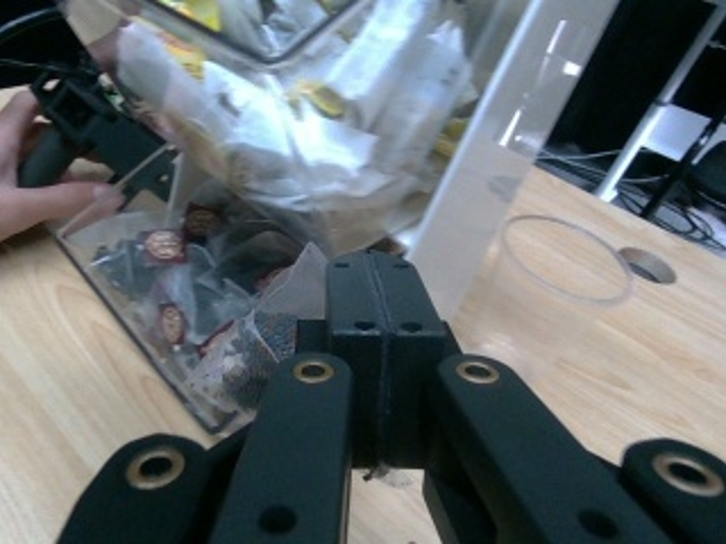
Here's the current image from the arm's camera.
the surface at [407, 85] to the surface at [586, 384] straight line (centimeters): 26
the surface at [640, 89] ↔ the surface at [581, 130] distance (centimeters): 25
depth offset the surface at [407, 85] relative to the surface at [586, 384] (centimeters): -19
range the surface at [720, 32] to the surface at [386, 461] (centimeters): 197
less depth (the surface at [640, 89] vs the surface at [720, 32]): surface at [720, 32]
